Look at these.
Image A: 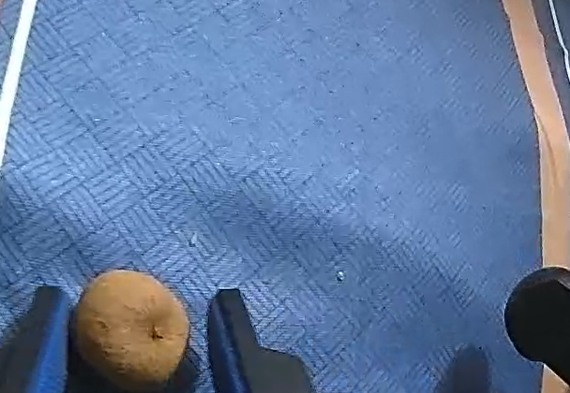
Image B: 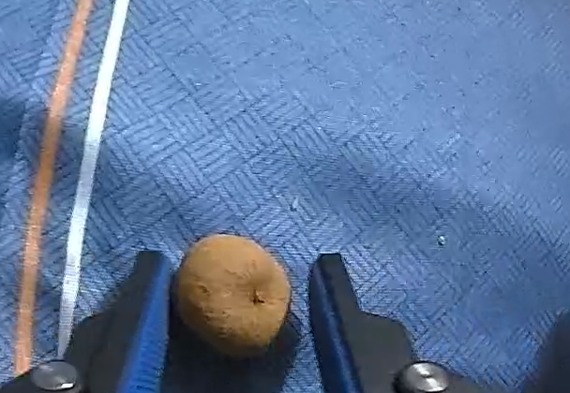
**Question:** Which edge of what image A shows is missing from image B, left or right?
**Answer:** right

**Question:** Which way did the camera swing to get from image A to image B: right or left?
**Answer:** left

